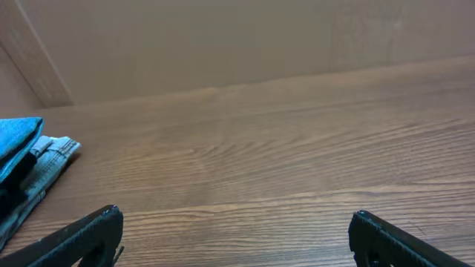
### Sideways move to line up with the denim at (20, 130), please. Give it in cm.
left 29.4 cm

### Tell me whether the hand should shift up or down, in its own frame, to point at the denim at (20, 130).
down

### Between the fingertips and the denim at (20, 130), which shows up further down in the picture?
the fingertips

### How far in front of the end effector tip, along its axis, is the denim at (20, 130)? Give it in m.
0.220 m

